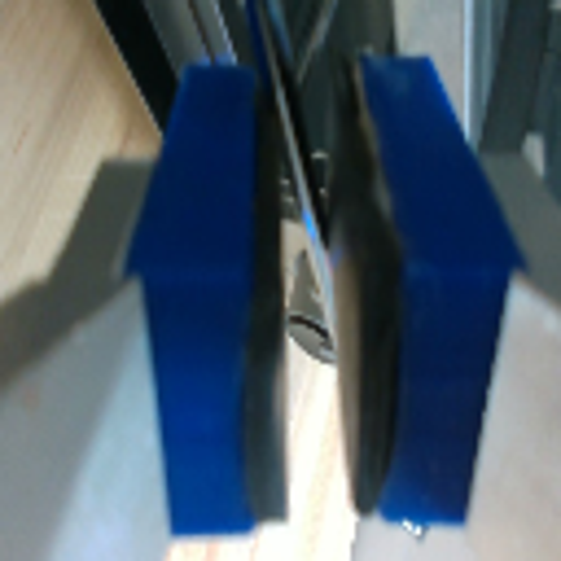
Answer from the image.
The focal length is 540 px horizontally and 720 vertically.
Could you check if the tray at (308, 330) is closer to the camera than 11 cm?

nope

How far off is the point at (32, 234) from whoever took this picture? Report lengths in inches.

6.5 in

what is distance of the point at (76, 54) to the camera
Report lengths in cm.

16.7 cm

